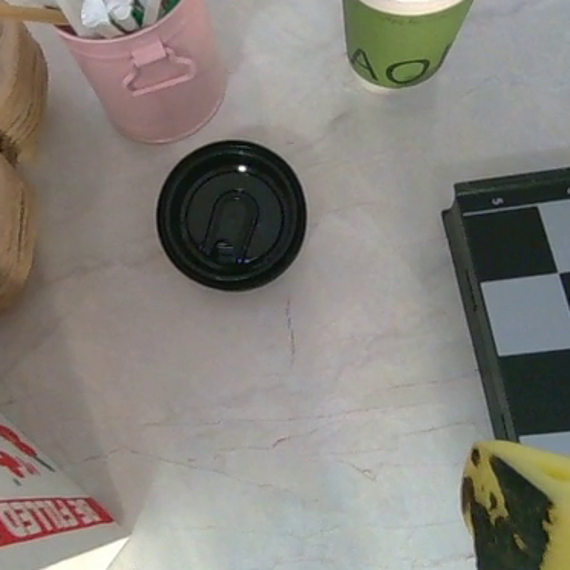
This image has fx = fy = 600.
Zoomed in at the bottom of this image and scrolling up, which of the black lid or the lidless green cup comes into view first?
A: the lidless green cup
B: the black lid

B: the black lid

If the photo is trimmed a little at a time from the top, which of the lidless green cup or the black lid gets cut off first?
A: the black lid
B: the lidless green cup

B: the lidless green cup

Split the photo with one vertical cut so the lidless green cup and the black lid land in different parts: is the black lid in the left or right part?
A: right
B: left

B: left

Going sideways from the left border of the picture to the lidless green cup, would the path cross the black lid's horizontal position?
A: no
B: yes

B: yes

